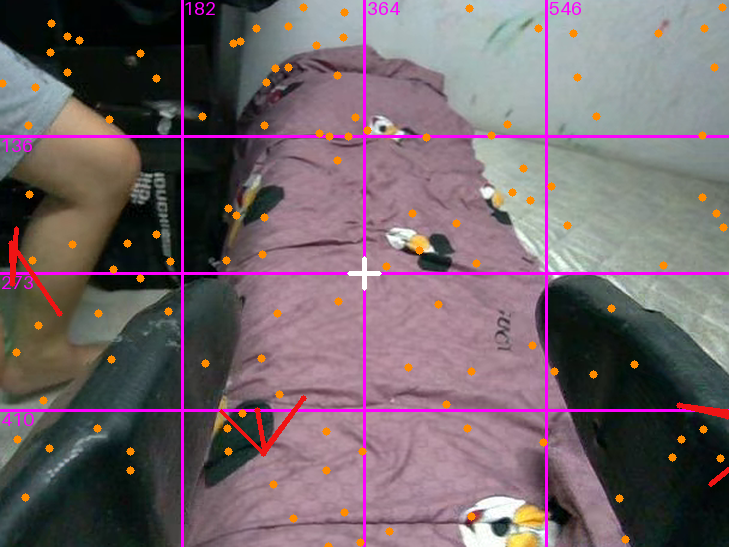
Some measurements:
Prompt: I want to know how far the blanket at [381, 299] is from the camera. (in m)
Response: 0.698

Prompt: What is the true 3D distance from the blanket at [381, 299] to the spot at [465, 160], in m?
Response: 0.591

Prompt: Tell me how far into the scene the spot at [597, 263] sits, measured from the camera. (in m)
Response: 0.981

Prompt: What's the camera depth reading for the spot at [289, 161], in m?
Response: 0.954

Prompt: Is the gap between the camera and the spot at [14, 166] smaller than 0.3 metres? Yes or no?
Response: No.

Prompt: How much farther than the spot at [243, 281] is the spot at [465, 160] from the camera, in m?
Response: 0.447

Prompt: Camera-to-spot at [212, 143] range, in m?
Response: 1.092

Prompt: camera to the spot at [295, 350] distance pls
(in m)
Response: 0.583

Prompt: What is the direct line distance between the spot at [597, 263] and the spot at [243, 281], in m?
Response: 0.697

